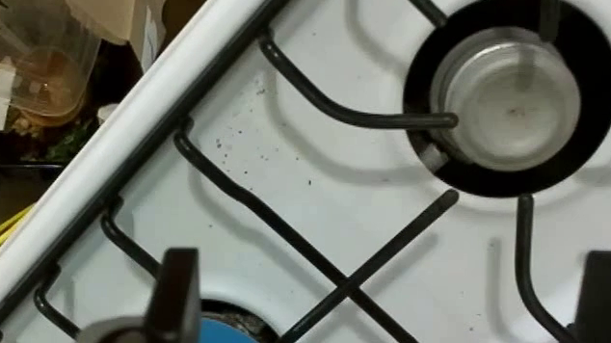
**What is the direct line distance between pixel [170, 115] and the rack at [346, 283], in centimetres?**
~11.9 centimeters

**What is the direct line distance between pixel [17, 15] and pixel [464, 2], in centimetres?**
~35.4 centimeters

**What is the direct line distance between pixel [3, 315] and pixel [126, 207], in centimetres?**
~9.5 centimeters

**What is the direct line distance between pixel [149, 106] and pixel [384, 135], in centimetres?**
~11.9 centimeters

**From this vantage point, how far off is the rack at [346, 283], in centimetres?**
~33.7 centimeters

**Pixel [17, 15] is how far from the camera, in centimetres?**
~53.4 centimeters

